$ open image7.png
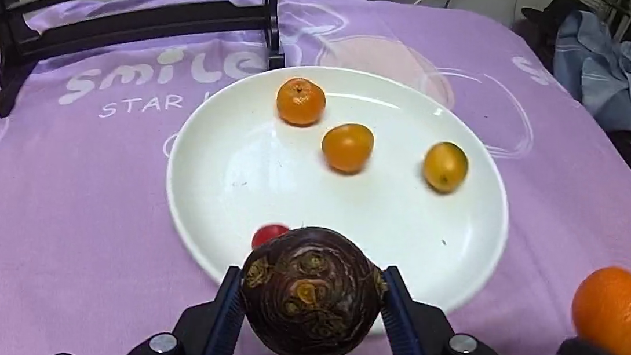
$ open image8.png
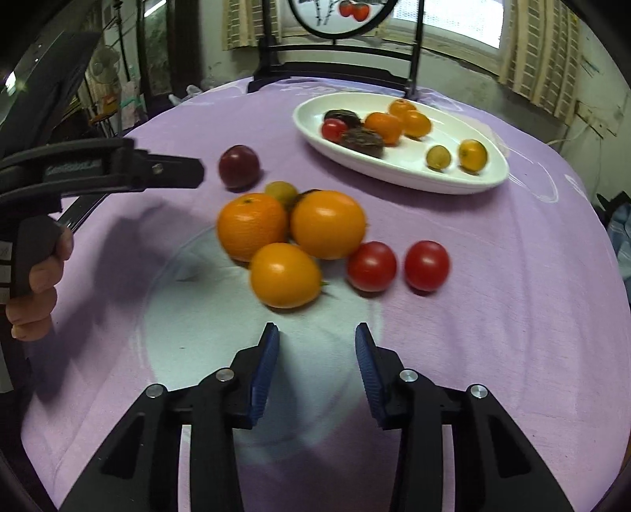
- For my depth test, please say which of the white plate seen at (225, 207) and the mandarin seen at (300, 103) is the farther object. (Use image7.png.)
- the mandarin
